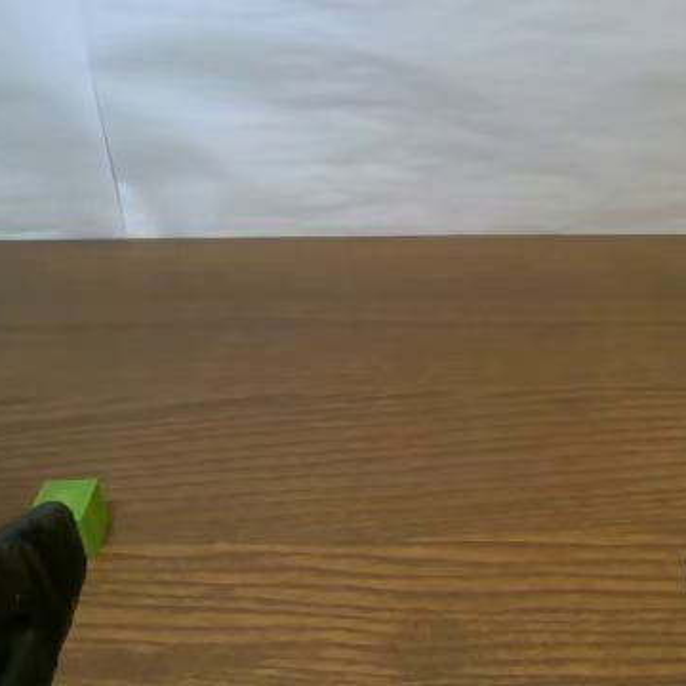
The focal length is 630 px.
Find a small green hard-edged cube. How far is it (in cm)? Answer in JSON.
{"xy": [88, 505], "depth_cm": 29.8}
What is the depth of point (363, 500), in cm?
33.4
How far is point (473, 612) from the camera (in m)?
0.277
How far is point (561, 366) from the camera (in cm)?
44.0
